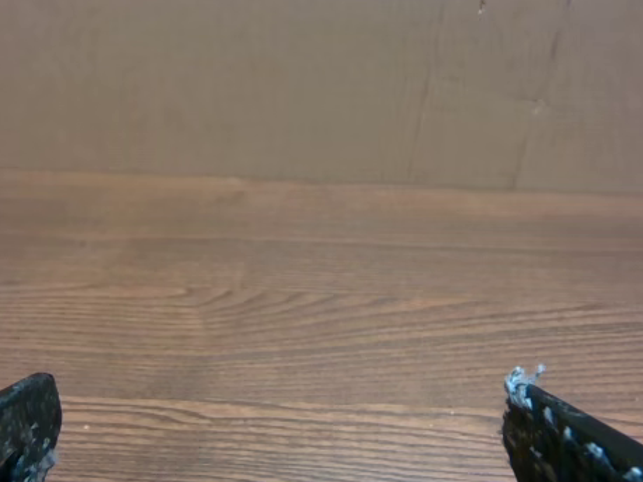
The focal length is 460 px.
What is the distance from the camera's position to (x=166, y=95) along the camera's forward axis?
56.1 cm

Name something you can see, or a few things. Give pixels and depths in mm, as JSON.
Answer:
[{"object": "beige wall", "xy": [262, 72], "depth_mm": 554}]

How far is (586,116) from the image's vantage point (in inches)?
23.72

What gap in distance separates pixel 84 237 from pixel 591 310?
0.486 metres

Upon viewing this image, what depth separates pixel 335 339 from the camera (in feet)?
1.164

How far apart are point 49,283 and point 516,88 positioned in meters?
0.566

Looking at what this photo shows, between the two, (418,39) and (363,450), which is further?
(418,39)

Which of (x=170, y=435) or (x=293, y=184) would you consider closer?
(x=170, y=435)

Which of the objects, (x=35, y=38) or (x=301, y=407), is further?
(x=35, y=38)

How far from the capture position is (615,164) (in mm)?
636

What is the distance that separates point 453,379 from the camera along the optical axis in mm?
330

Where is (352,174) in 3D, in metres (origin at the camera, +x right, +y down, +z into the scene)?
(0.041, -0.090, 0.624)

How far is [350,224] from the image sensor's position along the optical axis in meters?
0.519

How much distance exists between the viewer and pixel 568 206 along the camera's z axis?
60.8 centimetres

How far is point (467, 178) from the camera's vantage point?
63.5cm

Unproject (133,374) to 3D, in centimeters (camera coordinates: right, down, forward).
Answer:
(-13.0, 9.3, 30.6)

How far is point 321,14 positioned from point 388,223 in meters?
0.254

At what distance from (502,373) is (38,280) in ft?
1.278
